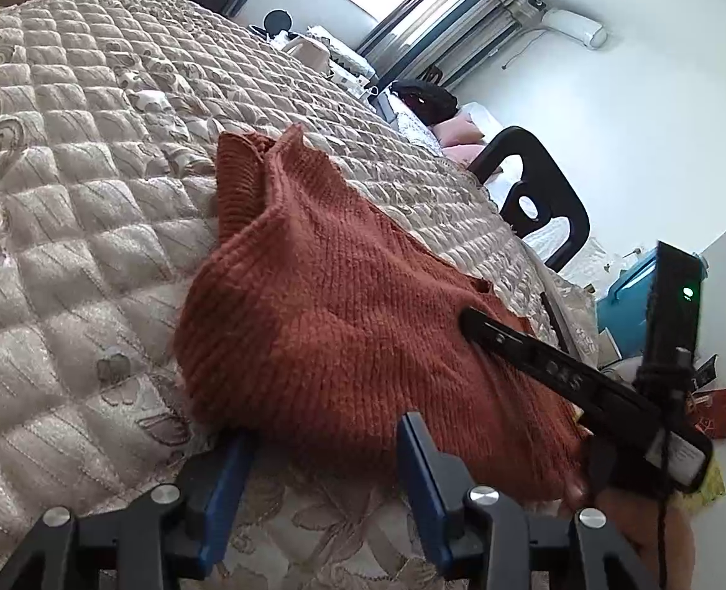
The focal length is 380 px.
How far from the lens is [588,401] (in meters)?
0.143

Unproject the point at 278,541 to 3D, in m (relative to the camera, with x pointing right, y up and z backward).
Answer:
(-0.025, -0.079, -0.102)

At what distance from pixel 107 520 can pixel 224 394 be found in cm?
4.7

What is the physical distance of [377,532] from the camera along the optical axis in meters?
0.130

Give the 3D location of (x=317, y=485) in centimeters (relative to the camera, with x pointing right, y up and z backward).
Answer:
(-1.5, -6.9, -12.6)

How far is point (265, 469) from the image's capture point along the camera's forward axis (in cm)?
11.6

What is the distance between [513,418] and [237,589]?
16.5cm

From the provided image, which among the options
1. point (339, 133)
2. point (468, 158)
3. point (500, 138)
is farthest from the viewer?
point (468, 158)

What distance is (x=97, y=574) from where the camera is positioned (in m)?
0.051

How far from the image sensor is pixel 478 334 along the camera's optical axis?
0.725 ft

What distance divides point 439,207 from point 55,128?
40.1cm

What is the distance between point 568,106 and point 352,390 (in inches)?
141.36

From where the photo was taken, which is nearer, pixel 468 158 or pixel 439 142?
pixel 468 158

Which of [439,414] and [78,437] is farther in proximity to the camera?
[439,414]

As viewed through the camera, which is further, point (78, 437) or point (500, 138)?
point (500, 138)

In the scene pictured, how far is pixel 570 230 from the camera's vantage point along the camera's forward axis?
0.854 m

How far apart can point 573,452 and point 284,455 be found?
19.0 centimetres

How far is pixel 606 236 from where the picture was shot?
2.117 meters

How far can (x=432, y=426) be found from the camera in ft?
0.498

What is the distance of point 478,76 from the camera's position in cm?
379.6

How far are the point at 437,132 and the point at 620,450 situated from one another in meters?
3.484

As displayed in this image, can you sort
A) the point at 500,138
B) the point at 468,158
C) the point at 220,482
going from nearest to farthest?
the point at 220,482
the point at 500,138
the point at 468,158

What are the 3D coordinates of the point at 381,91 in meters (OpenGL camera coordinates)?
(0.218, 1.950, -3.301)
